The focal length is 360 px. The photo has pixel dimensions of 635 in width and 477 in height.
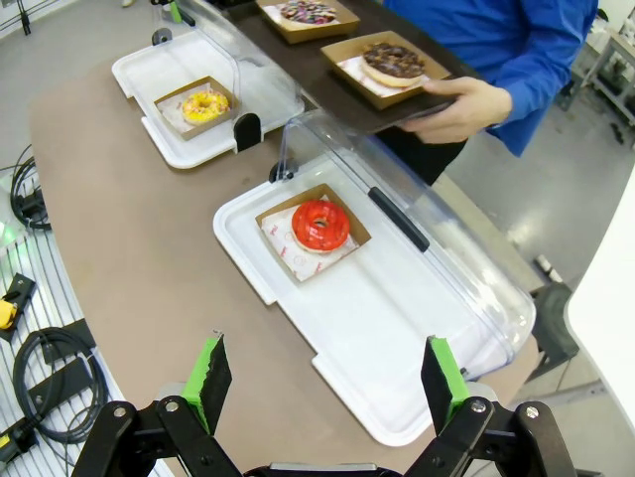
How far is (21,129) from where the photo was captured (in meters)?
1.55

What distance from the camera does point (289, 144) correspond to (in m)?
0.53

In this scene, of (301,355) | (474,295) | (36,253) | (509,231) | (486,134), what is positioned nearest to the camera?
(474,295)

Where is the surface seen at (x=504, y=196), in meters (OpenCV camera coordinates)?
(1.148, -0.308, 1.997)

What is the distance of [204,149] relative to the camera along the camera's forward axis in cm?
63.1

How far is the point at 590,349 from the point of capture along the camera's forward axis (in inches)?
22.79

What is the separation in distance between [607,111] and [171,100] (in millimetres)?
4576

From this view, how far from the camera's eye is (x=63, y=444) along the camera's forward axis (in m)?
0.47

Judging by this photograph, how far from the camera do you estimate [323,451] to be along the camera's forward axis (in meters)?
0.44

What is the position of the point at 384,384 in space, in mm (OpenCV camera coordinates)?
(95, 198, 486)

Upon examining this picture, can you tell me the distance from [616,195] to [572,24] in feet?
9.21

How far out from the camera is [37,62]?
6.517 ft

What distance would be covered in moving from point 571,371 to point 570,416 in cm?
24.2

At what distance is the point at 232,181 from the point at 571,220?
235.0 cm

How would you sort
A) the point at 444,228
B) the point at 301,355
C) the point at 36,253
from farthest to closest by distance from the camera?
the point at 36,253 → the point at 301,355 → the point at 444,228

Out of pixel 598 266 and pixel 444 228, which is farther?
pixel 598 266

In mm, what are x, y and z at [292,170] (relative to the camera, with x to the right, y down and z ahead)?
(-43, -125, 580)

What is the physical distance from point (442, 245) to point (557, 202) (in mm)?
2266

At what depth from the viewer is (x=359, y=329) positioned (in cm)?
52.1

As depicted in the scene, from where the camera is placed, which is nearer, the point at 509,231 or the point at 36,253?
the point at 36,253

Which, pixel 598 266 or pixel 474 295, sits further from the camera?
pixel 598 266

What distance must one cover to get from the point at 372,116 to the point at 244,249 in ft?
0.93

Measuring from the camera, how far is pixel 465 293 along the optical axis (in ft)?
1.22
